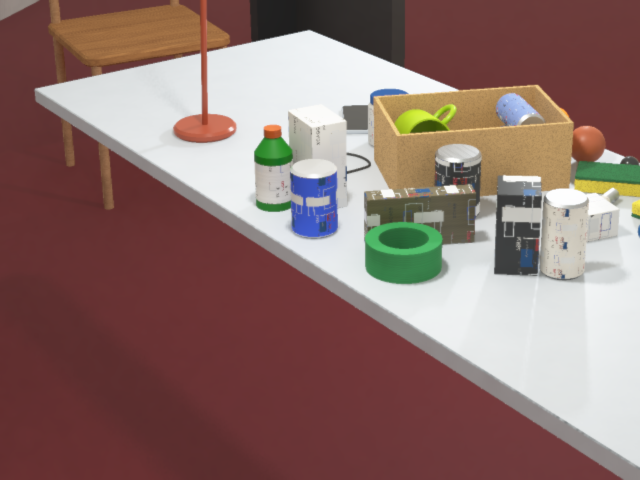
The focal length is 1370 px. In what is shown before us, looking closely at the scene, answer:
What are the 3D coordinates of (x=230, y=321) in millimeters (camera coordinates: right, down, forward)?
(-219, 200, 3356)

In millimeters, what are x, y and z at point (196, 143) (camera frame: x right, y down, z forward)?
(-231, -180, 2563)

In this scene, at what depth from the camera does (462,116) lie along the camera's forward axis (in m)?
2.459

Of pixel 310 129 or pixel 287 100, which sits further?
pixel 287 100

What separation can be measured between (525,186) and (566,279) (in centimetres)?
15.0

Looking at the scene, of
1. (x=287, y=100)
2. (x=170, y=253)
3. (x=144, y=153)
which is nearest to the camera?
(x=144, y=153)

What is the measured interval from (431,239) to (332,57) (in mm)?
1065

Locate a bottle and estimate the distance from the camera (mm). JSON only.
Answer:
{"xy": [273, 171], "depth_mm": 2239}

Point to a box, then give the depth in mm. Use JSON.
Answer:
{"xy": [425, 209], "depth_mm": 2114}

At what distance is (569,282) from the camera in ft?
6.626

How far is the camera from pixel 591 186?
2311mm

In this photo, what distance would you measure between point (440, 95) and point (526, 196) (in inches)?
19.47

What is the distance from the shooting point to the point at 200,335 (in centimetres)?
329.5

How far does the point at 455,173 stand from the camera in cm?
218.1

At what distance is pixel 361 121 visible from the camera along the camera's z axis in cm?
263.1

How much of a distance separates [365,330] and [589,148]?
104.6 centimetres

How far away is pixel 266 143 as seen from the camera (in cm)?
223.7

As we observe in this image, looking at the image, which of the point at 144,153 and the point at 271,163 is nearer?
the point at 271,163

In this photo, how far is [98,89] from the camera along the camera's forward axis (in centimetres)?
285.7
